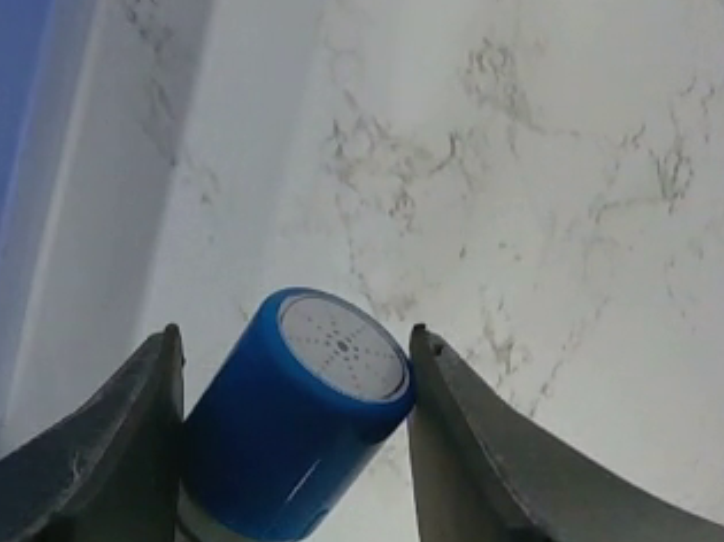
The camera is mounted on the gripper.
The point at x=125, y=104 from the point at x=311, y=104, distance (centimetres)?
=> 5.6
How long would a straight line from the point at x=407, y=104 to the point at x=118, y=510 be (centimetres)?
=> 20.3
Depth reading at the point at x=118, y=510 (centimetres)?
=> 8.8
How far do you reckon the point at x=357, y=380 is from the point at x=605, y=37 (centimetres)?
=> 19.1
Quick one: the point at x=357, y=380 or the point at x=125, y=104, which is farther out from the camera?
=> point at x=125, y=104
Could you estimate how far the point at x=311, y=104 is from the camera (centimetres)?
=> 26.9
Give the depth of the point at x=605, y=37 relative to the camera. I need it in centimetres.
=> 27.9
